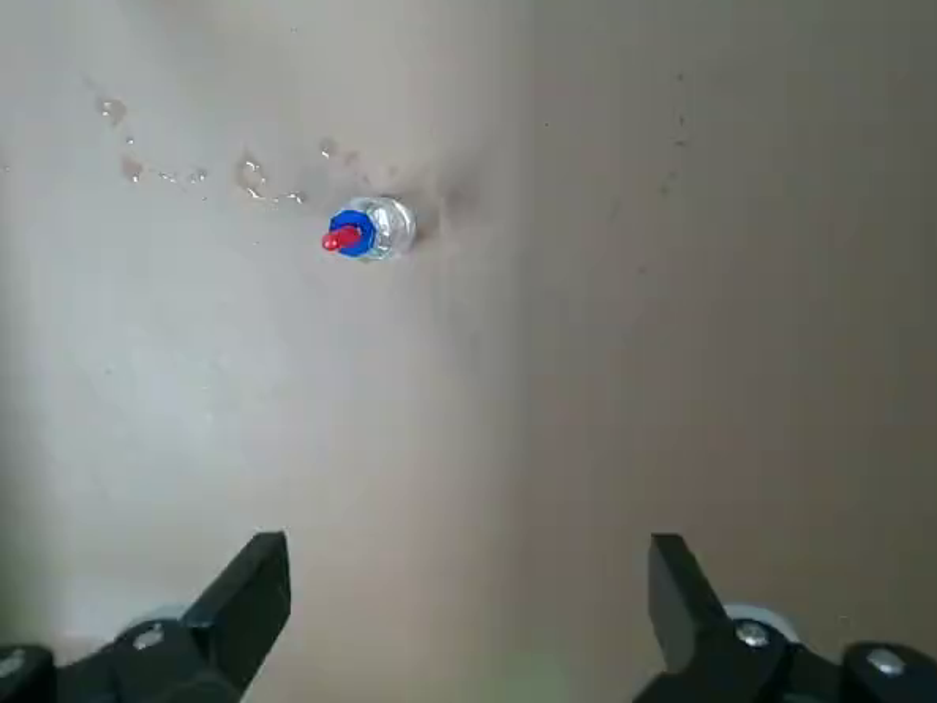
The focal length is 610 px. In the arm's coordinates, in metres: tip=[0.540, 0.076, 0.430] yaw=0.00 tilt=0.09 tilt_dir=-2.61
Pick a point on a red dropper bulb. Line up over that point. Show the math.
Red dropper bulb: at (335, 240)
Where the gripper would land: (535, 311)
Gap right in the image ~ -0.140 m
Gap up in the image ~ 0.070 m
Image right, in the arm's axes = (cos(yaw), sin(yaw)) = (cos(0.00), sin(0.00)) = (1.000, 0.000)
Image up, in the arm's axes = (-sin(yaw), cos(yaw)) = (0.000, 1.000)
Move = gap right * image right + gap up * image up = -0.140 * (1.000, 0.000) + 0.070 * (0.000, 1.000) = (-0.140, 0.070) m
Goal = tip + move = (0.540, 0.076) + (-0.140, 0.070) = (0.400, 0.146) m
Length of the move = sqrt((-0.140)**2 + 0.070**2) = 0.157 m
Lined up already (within 0.02 m)? 0.157 >= 0.02, so no
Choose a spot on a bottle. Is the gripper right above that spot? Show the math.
Bottle: at (373, 228)
Where the gripper would land: (535, 311)
Gap right in the image ~ -0.121 m
Gap up in the image ~ 0.079 m
Image right, in the arm's axes = (cos(yaw), sin(yaw)) = (cos(0.00), sin(0.00)) = (1.000, 0.000)
Image up, in the arm's axes = (-sin(yaw), cos(yaw)) = (0.000, 1.000)
Move = gap right * image right + gap up * image up = -0.121 * (1.000, 0.000) + 0.079 * (0.000, 1.000) = (-0.121, 0.079) m
Goal = tip + move = (0.540, 0.076) + (-0.121, 0.079) = (0.419, 0.155) m
Length of the move = sqrt((-0.121)**2 + 0.079**2) = 0.145 m
Lined up (within 0.02 m)? 0.145 >= 0.02, so no
